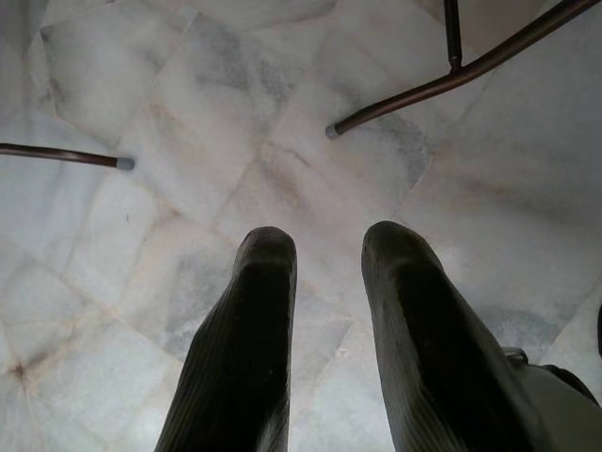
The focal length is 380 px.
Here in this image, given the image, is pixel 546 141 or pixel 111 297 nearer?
pixel 546 141

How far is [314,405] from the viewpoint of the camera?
2.180 ft

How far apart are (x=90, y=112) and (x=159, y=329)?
480 mm

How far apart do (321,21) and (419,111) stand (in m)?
0.25

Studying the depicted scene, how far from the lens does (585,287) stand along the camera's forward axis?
0.59 metres

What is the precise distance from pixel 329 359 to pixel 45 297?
0.60 meters

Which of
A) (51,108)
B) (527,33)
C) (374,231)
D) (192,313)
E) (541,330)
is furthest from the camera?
(51,108)

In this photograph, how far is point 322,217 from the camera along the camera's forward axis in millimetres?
677

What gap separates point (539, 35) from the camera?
39.5 cm

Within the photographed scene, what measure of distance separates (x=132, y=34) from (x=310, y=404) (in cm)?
82.2

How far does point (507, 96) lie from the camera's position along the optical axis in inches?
24.58

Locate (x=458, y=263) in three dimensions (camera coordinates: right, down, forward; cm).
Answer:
(25.5, 6.1, 62.8)

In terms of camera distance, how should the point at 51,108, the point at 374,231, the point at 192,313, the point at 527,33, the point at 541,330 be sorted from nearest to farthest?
1. the point at 374,231
2. the point at 527,33
3. the point at 541,330
4. the point at 192,313
5. the point at 51,108

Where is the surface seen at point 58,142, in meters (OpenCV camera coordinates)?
(-0.528, -0.180, 0.822)

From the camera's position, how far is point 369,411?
0.65 meters

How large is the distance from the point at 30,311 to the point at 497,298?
90.9 cm

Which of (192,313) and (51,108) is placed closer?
(192,313)

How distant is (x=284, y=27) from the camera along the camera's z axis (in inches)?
28.03

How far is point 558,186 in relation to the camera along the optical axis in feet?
1.98

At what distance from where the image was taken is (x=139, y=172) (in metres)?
0.76

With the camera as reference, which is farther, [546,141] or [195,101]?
[195,101]

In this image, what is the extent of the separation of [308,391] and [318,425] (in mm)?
59

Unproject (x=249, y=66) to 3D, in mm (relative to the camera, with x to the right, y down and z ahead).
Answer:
(-101, -302, 723)
